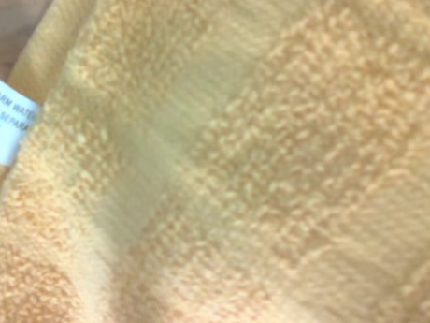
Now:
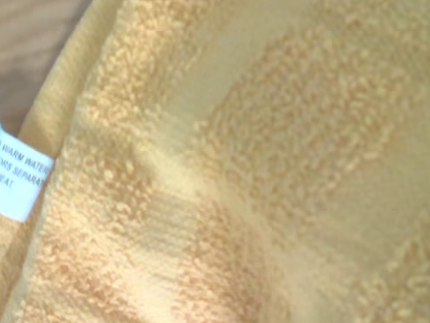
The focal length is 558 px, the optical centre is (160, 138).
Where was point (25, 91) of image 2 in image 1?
[11, 12]
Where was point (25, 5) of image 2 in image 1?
out of view
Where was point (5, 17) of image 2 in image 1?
out of view
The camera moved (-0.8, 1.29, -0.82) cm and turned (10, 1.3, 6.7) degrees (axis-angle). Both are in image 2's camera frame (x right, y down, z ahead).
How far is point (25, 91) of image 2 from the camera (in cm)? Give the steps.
Match in image 1: (11, 12)
Lens distortion: small
Corrected for the turn = (11, 12) rotated by (-10, -1.3, -6.7) degrees = (-7, 129)
Disparity in y = 129 − 91 = 38 px
Pixels from centre = 129 − 138 = -9 px
Depth = (focal length × move down − pixels from centre × move ahead) ÷ disparity = (558 × 1.29 − (-9) × (-0.82)) ÷ 38 = (719.82 − 7.38) ÷ 38 = 712.44 ÷ 38 = 18.7 cm
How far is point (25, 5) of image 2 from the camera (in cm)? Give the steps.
Match in image 1: out of view, so can't triangulate
Depth by eye ≈ 18.0 cm
